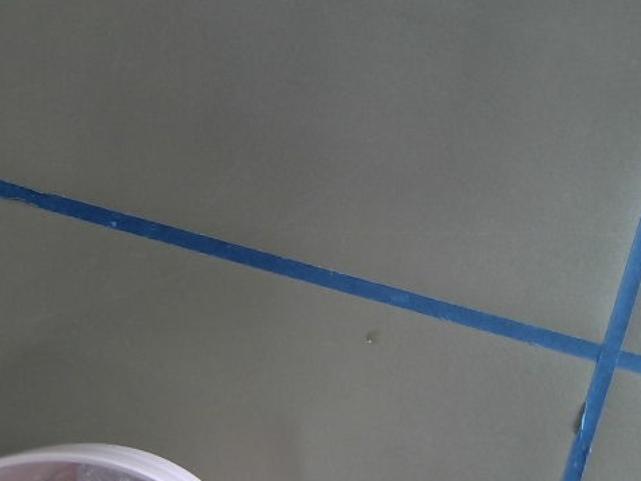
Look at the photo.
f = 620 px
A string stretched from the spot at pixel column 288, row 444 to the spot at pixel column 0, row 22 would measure 29.2 cm.
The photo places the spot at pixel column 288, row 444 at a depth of 35.1 cm.
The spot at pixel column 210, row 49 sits 35.2 cm from the camera.
